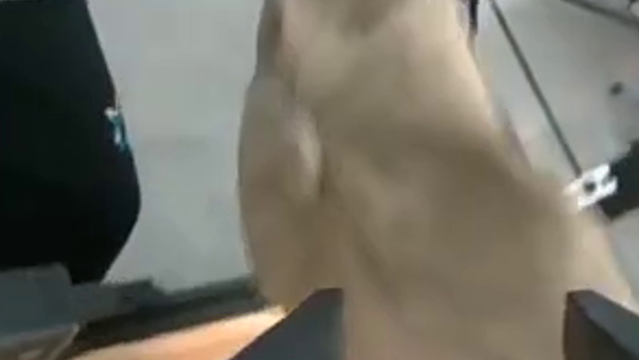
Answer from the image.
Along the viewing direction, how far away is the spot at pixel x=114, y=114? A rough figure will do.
Roughly 77 cm.
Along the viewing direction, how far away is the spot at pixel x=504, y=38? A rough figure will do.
Roughly 296 cm.
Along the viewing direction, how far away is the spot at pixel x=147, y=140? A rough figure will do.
Roughly 150 cm.
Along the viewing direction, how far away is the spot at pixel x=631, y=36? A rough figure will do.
Roughly 420 cm.
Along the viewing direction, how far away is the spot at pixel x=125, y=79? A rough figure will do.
Roughly 154 cm.
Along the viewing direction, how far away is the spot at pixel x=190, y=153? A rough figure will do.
Roughly 155 cm.
